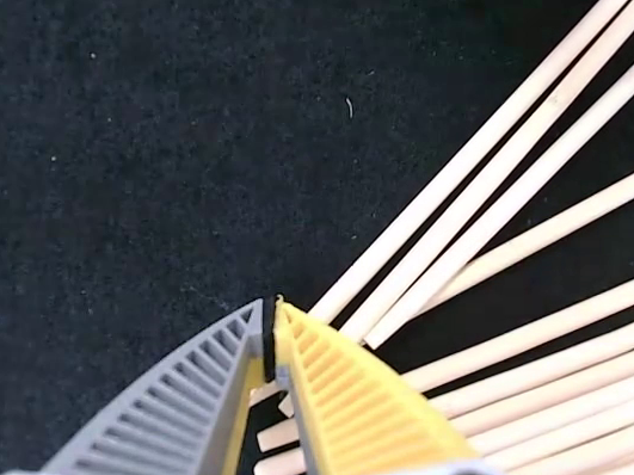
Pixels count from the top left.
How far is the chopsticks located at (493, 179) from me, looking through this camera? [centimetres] about 13.6 centimetres
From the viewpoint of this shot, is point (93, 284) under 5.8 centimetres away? no
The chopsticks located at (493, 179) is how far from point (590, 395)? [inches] about 2.3 inches
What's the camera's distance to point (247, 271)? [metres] about 0.135 metres
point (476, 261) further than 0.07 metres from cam yes
